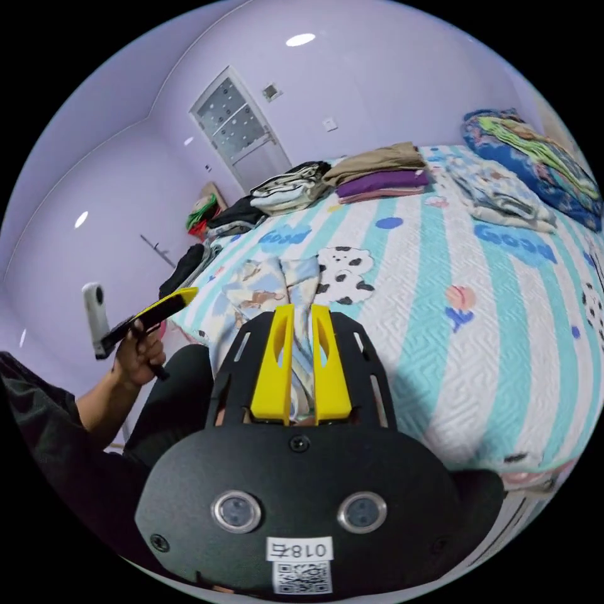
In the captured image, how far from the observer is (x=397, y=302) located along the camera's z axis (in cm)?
25.5

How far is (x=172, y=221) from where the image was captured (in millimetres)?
1951

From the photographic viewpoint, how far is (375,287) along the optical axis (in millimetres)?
294

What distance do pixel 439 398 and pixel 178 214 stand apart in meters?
3.079

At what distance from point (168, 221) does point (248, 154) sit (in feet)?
4.812

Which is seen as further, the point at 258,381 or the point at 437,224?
the point at 437,224

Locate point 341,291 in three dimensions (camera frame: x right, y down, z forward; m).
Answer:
(0.070, -0.030, 0.323)

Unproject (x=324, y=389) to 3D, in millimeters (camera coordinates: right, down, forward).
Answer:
(8, 33, 67)

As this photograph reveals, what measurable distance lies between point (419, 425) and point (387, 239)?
365 millimetres

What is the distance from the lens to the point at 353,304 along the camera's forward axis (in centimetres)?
28.8

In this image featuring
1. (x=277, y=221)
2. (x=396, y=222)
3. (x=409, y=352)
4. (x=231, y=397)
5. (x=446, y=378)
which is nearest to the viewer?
(x=231, y=397)

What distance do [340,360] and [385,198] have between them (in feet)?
2.011

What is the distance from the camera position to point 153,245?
1823 millimetres

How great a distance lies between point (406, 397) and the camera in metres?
0.176

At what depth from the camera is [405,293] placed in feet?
0.852

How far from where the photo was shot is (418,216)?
0.362m

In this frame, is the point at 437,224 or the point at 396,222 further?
the point at 396,222

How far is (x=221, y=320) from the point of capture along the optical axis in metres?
0.419

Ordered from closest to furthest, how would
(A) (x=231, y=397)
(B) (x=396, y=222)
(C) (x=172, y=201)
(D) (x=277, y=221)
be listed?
(A) (x=231, y=397) → (B) (x=396, y=222) → (D) (x=277, y=221) → (C) (x=172, y=201)

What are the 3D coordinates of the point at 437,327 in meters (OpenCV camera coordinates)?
(0.184, 0.027, 0.202)

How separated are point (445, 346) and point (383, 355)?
85mm

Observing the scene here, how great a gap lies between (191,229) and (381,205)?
262.9 centimetres

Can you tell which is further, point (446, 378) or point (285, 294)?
point (285, 294)
